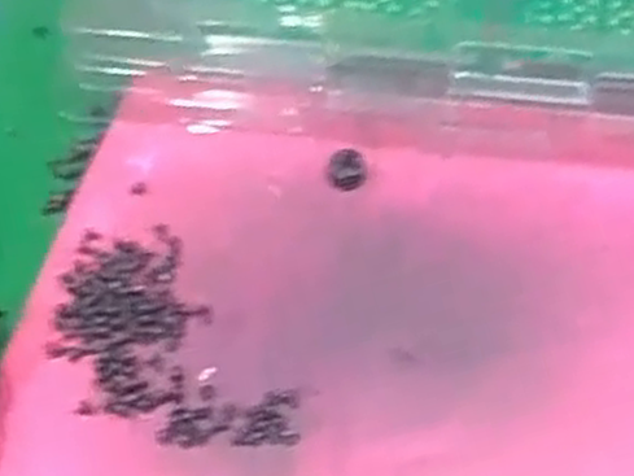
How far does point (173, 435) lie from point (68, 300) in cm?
6.9

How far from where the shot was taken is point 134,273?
0.384m

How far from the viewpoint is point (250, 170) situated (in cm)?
40.3

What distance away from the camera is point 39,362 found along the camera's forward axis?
368 millimetres

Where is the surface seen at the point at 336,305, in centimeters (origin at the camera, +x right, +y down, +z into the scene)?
(0.7, 2.4, 36.9)

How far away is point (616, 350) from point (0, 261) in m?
0.235

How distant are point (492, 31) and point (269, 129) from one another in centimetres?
9.7

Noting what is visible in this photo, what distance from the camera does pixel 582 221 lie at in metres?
0.377

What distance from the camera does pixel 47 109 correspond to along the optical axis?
1.440 feet

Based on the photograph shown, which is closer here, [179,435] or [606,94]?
[179,435]

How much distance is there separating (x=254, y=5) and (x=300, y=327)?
0.464 feet

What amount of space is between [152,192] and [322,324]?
9.1 centimetres

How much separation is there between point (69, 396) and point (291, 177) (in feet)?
0.381

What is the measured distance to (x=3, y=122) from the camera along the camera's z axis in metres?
0.436

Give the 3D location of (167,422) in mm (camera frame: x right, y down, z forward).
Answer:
(-50, 62, 351)

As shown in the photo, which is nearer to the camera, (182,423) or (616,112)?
(182,423)

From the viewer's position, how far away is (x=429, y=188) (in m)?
0.391

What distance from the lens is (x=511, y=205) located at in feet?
1.255

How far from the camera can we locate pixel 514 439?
0.338 meters

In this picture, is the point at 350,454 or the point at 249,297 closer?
the point at 350,454

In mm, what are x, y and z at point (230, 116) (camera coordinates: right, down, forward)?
(-35, -50, 415)
